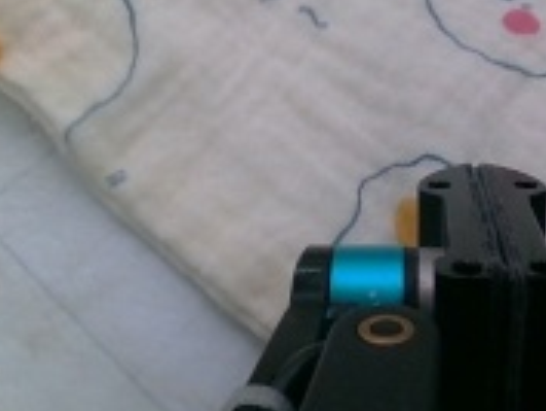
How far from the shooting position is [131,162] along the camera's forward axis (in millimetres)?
140

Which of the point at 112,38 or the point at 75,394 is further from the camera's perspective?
the point at 112,38

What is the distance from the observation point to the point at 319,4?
0.152 metres

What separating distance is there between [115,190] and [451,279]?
0.269 feet

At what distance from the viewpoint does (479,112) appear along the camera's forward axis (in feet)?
0.435

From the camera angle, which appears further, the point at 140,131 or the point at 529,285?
the point at 140,131

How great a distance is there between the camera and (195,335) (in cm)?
12.1

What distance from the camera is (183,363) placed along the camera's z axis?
0.389 feet

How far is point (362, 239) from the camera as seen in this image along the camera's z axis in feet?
0.401

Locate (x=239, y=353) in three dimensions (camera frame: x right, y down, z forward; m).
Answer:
(-0.005, 0.025, 0.118)

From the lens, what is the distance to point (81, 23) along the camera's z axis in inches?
6.25

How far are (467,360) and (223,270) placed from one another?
0.197ft

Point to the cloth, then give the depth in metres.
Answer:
(374, 7), 0.150 metres

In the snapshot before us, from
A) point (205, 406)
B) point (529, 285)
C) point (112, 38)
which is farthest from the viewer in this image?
point (112, 38)

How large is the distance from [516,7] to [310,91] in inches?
2.03

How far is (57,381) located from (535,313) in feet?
0.273

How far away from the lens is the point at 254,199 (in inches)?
5.17

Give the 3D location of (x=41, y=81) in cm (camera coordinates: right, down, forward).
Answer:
(-4.7, -2.6, 15.1)
